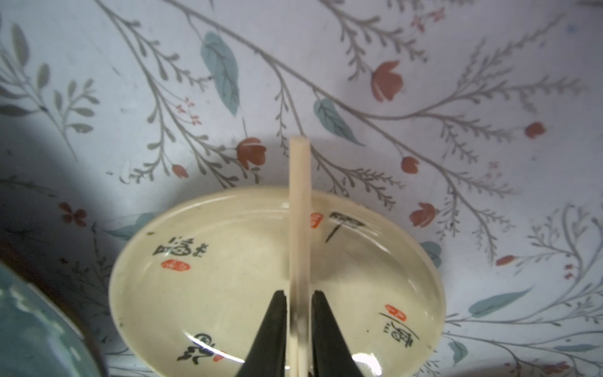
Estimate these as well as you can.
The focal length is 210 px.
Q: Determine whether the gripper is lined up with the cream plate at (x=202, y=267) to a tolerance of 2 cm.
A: no
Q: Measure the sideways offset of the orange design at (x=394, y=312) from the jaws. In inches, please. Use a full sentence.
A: Measured sideways from the fingers, the position of the orange design at (x=394, y=312) is 1.9 in right.
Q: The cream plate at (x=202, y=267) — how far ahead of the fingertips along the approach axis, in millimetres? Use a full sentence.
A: The cream plate at (x=202, y=267) lies ahead of the gripper tips, along the gripper axis, by 11 mm.
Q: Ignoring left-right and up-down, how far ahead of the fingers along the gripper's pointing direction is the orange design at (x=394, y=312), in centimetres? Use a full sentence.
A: In the pointing direction, the distance still to close between the jaws and the orange design at (x=394, y=312) is 0.6 cm.
